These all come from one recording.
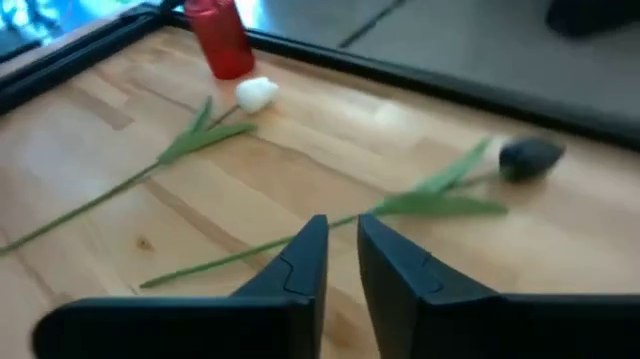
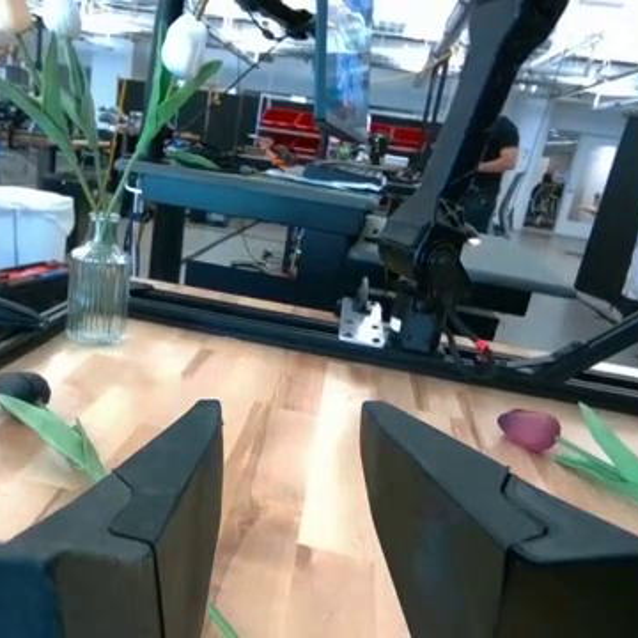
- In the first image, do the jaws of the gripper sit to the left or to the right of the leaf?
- Left.
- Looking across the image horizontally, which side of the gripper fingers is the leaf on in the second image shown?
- Right.
